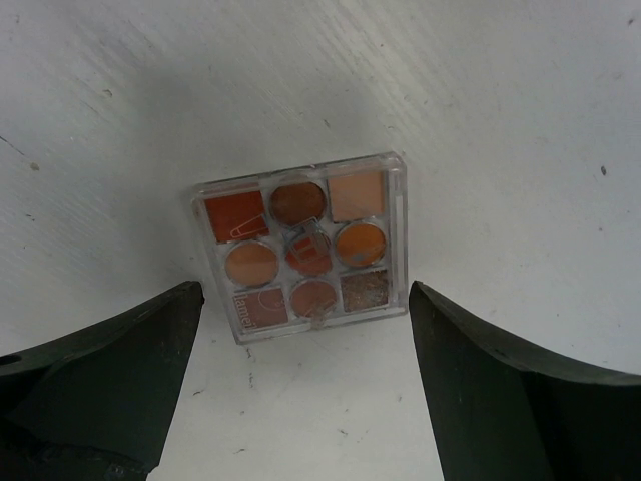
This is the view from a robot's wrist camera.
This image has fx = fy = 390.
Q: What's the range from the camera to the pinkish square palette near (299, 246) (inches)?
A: 5.8
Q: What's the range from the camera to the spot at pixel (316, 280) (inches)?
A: 6.2
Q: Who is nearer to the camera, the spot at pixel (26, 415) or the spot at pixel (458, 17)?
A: spot at pixel (26, 415)
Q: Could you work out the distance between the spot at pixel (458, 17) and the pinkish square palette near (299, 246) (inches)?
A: 3.5
